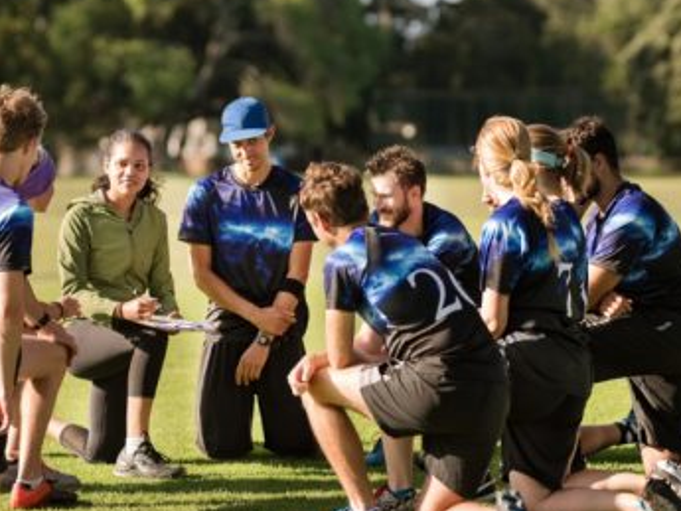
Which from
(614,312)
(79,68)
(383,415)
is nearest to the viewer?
(383,415)

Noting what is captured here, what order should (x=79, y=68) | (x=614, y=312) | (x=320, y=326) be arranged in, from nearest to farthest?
(x=614, y=312) < (x=320, y=326) < (x=79, y=68)

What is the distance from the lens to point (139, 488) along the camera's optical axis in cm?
807

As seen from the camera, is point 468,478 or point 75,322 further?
point 75,322

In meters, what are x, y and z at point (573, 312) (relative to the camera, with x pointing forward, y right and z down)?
(7.19, 1.05, 0.26)

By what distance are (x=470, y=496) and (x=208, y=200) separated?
274 centimetres

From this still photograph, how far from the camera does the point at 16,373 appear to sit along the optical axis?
7164 millimetres

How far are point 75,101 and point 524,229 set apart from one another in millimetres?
63440

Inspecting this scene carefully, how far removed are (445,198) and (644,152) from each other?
1464 inches

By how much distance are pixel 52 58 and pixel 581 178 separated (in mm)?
63007

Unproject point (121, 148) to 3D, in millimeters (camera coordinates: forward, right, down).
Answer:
(8677, -1196, -582)

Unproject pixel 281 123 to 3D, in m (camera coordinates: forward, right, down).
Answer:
(67.14, -2.50, -5.57)

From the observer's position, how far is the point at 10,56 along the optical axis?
2774 inches

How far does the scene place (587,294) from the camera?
24.9 feet

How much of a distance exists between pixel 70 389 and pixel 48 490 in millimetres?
4317

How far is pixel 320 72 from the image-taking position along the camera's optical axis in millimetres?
68512

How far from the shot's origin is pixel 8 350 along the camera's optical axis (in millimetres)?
6830

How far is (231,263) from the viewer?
346 inches

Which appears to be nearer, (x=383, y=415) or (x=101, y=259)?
(x=383, y=415)

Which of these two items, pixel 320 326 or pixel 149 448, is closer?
pixel 149 448

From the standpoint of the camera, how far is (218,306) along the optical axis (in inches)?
350

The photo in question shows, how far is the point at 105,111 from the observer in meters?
69.8

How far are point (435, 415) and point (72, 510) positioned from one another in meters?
2.02
